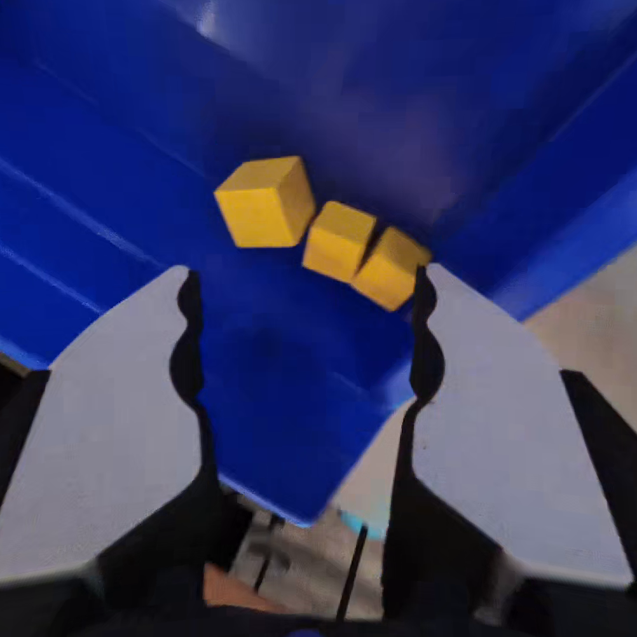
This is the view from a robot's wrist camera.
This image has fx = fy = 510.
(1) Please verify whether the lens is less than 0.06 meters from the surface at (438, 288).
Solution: No
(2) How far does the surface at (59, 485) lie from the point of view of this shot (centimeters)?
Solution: I'd say 7.1 centimeters.
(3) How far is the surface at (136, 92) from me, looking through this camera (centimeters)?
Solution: Approximately 19.5 centimeters.
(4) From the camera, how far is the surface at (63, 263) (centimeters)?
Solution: The depth is 17.1 centimeters.
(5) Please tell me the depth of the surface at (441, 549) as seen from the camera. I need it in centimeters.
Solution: Around 7.0 centimeters.
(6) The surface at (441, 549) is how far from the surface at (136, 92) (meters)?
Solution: 0.193 meters
